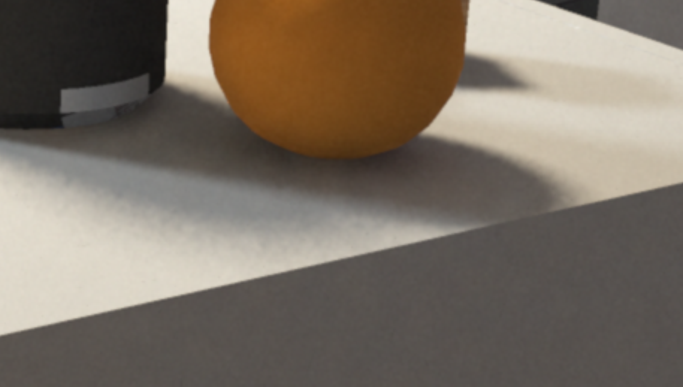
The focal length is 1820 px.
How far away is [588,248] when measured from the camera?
0.43 m

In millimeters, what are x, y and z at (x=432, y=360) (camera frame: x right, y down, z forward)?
(21, 38, 411)

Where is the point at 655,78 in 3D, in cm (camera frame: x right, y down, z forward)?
(9.2, -3.4, 53.5)

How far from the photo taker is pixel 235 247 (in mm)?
385

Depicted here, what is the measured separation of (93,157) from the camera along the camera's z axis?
0.43 metres

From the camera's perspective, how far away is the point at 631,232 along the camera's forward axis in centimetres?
44.1

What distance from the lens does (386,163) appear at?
17.48 inches

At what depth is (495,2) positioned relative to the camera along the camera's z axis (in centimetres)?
60.9

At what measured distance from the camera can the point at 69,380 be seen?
0.35 meters

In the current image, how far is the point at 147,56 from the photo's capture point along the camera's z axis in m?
0.46

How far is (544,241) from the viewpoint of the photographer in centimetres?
42.2
